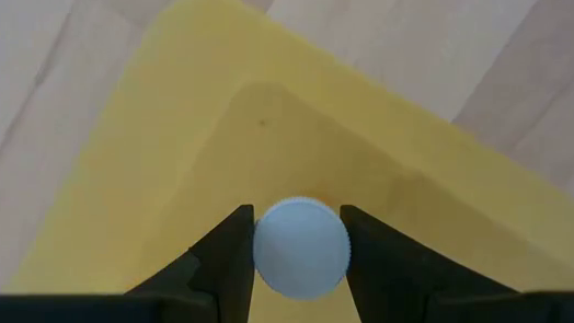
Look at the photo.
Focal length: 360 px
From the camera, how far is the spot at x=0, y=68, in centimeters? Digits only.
18.2
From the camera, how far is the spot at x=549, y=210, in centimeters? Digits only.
14.3
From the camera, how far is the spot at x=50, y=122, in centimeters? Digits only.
17.7
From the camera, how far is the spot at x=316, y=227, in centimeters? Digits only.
9.0
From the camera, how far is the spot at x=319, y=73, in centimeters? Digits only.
15.6
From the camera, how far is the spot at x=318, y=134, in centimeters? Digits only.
15.6
